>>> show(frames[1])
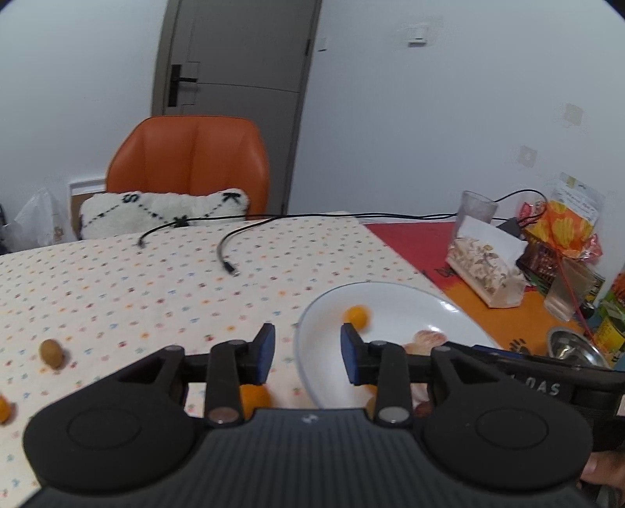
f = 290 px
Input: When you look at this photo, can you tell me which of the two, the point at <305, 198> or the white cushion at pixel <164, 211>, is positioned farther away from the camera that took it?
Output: point at <305, 198>
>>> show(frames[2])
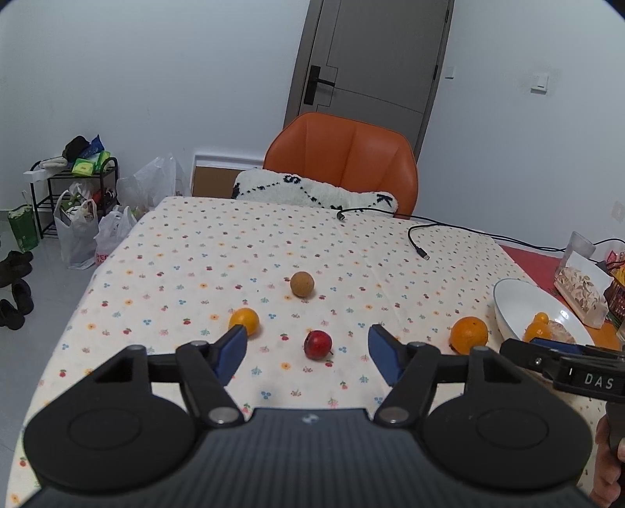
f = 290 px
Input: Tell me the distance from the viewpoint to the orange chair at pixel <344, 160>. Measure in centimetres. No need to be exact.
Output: 89
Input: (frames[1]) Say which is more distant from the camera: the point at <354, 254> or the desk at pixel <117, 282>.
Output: point at <354, 254>
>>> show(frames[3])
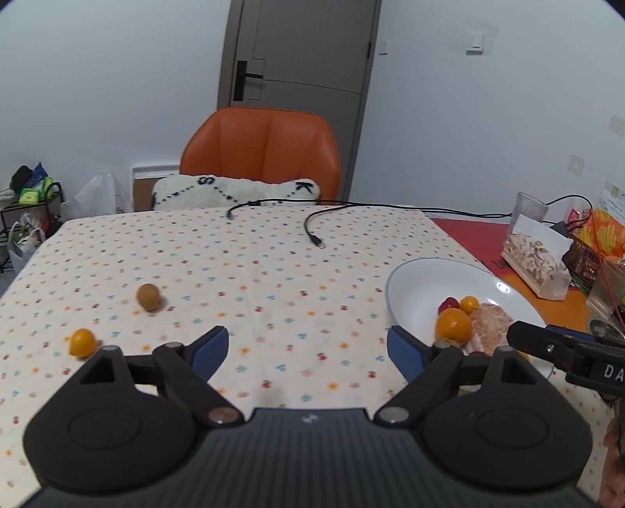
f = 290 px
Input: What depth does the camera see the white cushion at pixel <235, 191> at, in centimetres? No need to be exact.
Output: 76
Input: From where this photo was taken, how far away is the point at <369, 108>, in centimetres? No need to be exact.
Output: 159
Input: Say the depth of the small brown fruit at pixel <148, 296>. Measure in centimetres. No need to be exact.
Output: 25
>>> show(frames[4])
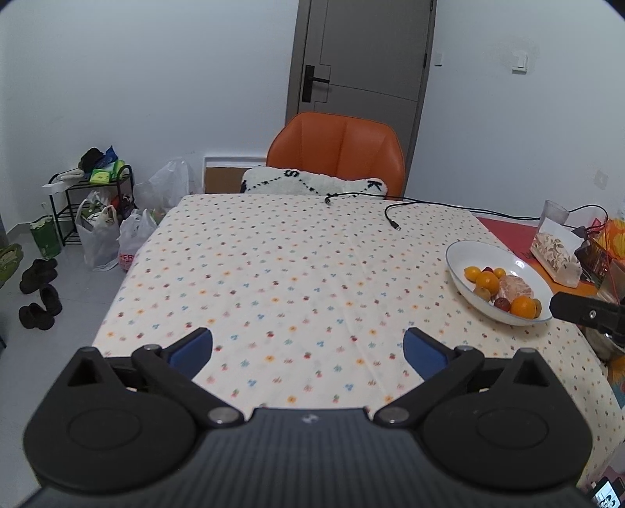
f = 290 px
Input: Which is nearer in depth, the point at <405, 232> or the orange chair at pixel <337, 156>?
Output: point at <405, 232>
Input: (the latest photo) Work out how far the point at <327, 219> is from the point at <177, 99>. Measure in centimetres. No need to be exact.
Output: 151
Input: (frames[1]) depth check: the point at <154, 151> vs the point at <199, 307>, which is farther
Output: point at <154, 151>
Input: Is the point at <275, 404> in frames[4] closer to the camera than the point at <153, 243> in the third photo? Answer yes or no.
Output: Yes
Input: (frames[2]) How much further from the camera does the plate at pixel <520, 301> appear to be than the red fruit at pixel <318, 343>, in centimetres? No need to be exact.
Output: 12
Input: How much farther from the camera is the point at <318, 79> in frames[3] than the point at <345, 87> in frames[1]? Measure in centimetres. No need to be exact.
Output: 21
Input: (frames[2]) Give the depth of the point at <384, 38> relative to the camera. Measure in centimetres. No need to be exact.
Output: 130
